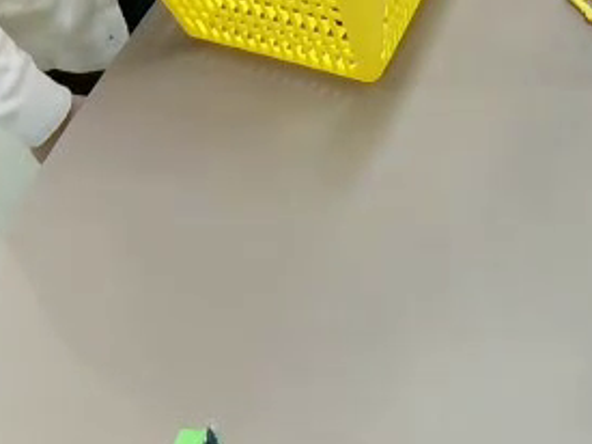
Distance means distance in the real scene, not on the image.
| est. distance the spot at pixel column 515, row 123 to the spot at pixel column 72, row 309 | 37.7 cm |
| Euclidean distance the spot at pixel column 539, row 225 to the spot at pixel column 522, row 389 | 12.5 cm |
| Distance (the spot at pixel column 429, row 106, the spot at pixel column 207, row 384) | 27.8 cm |
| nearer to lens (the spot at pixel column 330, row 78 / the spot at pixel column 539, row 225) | The spot at pixel column 539, row 225 |
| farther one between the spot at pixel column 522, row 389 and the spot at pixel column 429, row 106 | The spot at pixel column 429, row 106 |
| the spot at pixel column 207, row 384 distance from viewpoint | 54.5 cm |
